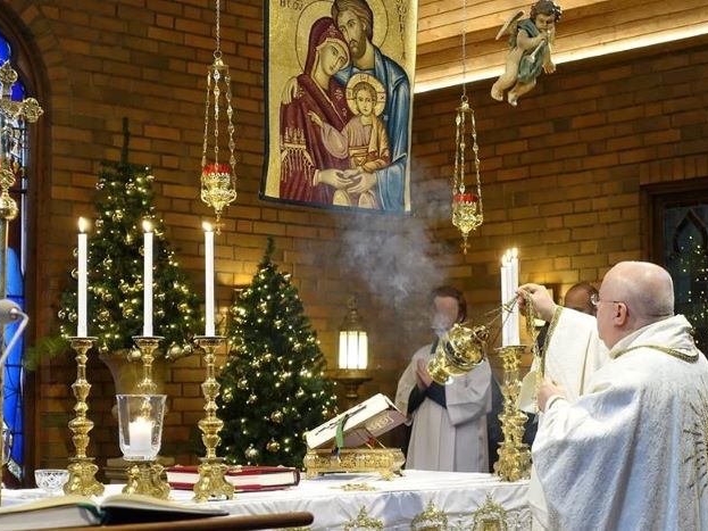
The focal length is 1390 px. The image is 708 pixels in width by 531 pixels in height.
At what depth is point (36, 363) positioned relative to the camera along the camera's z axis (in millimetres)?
8174

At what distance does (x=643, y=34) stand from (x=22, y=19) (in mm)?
4196

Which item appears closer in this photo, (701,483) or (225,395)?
(701,483)

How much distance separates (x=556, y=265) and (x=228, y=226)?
241 centimetres

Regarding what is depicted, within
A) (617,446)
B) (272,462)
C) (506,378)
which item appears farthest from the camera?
(272,462)

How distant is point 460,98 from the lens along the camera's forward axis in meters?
10.7

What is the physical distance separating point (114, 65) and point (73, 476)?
15.9ft

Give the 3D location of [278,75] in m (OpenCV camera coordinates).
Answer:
(-0.36, -0.90, 6.56)

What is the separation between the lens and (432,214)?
1095cm

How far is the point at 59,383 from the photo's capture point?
326 inches

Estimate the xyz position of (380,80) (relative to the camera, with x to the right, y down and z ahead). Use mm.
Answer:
(133, -940, 7037)

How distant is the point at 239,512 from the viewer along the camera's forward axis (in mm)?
4262

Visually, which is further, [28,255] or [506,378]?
[28,255]

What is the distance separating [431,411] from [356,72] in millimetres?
2923

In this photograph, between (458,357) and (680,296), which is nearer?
(458,357)

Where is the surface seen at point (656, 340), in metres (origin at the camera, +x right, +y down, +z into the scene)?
(1.00, 0.25, 4.58)

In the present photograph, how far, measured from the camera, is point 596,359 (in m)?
5.14

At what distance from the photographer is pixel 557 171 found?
1015cm

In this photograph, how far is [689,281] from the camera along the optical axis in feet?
30.6

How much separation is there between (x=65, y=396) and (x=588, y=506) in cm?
456

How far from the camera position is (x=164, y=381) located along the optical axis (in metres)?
8.32

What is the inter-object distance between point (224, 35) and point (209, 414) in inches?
213

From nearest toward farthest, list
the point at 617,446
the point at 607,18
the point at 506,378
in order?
the point at 617,446 → the point at 506,378 → the point at 607,18
